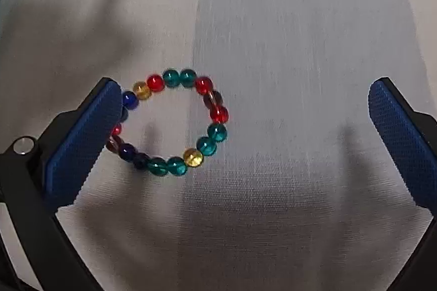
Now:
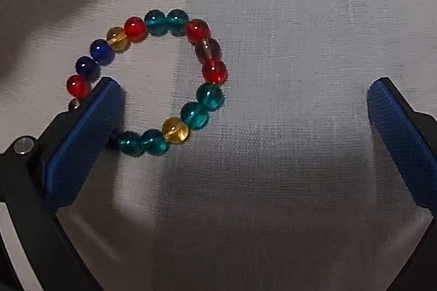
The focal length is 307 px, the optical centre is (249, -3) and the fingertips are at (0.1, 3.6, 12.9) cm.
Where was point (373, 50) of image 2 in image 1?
[339, 96]
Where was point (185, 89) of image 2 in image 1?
[196, 127]
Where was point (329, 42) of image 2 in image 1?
[305, 90]
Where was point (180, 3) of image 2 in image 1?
[187, 62]
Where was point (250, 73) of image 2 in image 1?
[244, 115]
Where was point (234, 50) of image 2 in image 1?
[232, 98]
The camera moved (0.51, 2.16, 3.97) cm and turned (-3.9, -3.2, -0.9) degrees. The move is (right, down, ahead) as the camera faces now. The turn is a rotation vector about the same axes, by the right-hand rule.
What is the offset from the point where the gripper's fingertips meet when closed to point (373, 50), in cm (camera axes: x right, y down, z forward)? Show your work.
In image 1: (339, 96)
Lens distortion: too large to triangulate
Estimated depth ≈ 12.1 cm
Right of the camera ≈ 5.2 cm
Down from the camera ≈ 2.3 cm
From the fingertips = (right, down, depth) − fingertips = (5.2, 2.3, 12.1) − (0.1, 3.6, 12.9) = (5.1, -1.3, -0.8) cm
Between the fingers? no
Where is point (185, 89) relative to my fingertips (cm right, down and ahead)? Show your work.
In image 1: (196, 127)
Lens distortion: too large to triangulate
Estimated depth ≈ 11.4 cm
Right of the camera ≈ -2.5 cm
Down from the camera ≈ 3.6 cm
From the fingertips = (right, down, depth) − fingertips = (-2.5, 3.6, 11.4) − (0.1, 3.6, 12.9) = (-2.6, 0.0, -1.5) cm
Between the fingers? maybe
